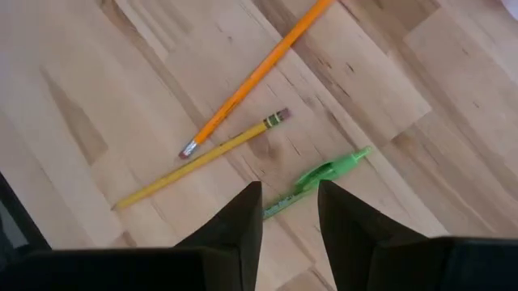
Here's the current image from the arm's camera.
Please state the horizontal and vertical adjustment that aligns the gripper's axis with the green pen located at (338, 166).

4.2 centimeters right and 2.3 centimeters down

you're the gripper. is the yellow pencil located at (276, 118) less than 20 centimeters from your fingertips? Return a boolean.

True

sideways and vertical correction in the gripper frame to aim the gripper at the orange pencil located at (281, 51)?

0.2 centimeters right and 5.3 centimeters up

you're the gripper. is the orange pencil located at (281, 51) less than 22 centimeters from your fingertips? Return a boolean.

True

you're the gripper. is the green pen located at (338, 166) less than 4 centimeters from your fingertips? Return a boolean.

False

